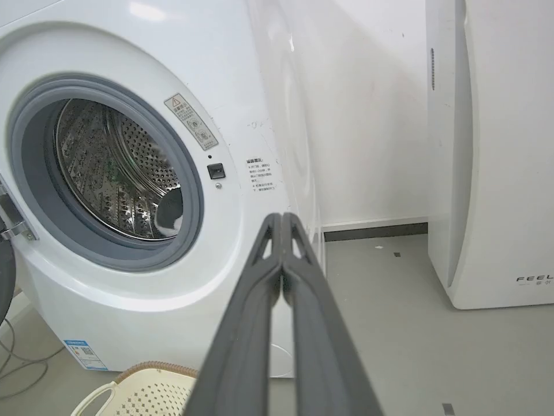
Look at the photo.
camera proximity the spot at 165,96 vs the spot at 395,39	The spot at 165,96.
the spot at 350,40 z distance from camera	72.0 cm.
further back: the spot at 176,22 or the spot at 57,291	The spot at 57,291.
the spot at 130,344 / the spot at 176,22 distance	62.5 cm.
the spot at 130,344 range from camera	61.4 cm.
the spot at 167,401 depth (from camera)	56.1 cm.
the spot at 57,291 / the spot at 395,39 distance	96.4 cm.
